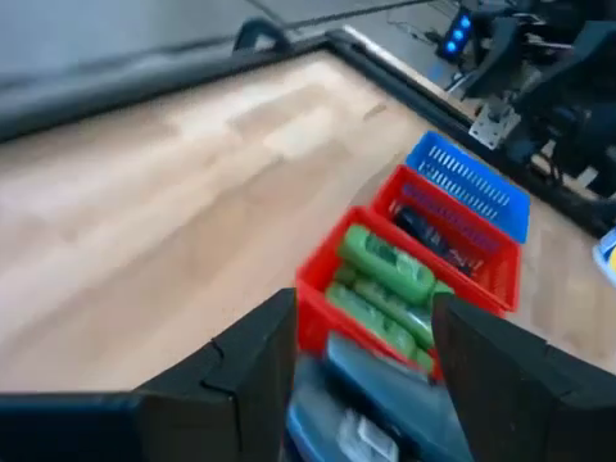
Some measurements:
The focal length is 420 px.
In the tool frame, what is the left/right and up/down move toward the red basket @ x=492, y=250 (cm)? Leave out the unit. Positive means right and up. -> 16.5, -11.2
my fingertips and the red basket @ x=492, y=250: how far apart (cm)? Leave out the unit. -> 37.4
